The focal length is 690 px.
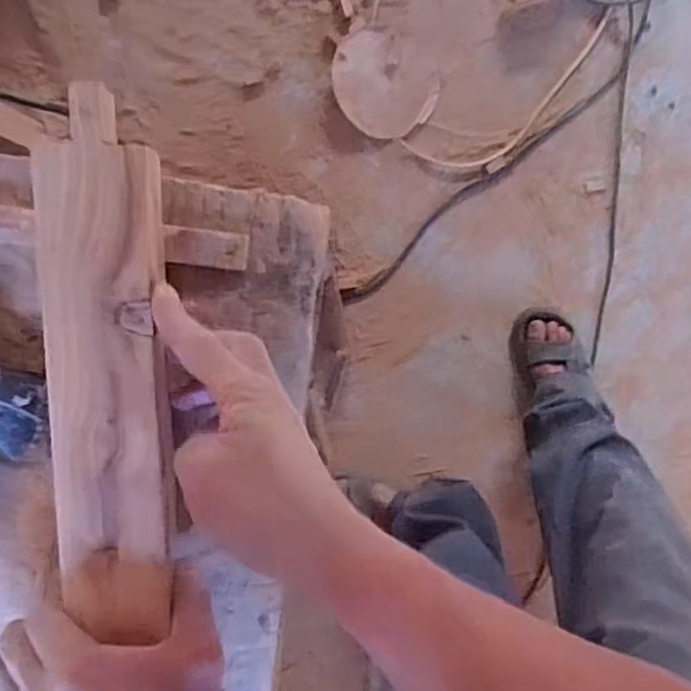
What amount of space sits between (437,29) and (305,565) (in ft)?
3.18

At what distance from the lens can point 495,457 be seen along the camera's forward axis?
113.4 cm

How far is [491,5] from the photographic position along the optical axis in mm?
1067

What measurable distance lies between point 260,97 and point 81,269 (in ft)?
2.55

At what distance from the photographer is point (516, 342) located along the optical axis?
1.13m

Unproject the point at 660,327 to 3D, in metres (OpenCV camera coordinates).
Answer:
(0.529, -0.030, 1.166)

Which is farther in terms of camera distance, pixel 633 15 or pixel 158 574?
pixel 633 15

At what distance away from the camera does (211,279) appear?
1.387 ft

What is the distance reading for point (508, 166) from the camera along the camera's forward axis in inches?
43.19

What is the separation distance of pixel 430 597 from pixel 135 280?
21.6 centimetres

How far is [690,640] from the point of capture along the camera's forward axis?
0.90m

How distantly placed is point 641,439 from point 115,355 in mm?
1015

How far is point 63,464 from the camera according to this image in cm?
37.7

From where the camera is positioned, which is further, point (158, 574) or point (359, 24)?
point (359, 24)

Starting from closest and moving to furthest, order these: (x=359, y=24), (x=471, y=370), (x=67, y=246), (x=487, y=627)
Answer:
(x=487, y=627) < (x=67, y=246) < (x=359, y=24) < (x=471, y=370)

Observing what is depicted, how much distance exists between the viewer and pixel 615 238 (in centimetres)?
112.7

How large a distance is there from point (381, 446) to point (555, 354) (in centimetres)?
31.7

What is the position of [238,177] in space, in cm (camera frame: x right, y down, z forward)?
(-16.8, -26.2, 108.6)

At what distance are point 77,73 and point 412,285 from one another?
1.950ft

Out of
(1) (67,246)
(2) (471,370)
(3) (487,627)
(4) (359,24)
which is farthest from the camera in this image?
(2) (471,370)

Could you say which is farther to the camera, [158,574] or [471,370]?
[471,370]

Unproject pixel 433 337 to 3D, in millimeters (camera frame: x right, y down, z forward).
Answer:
(145, -14, 1136)

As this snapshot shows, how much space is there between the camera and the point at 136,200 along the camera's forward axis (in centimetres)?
35.9
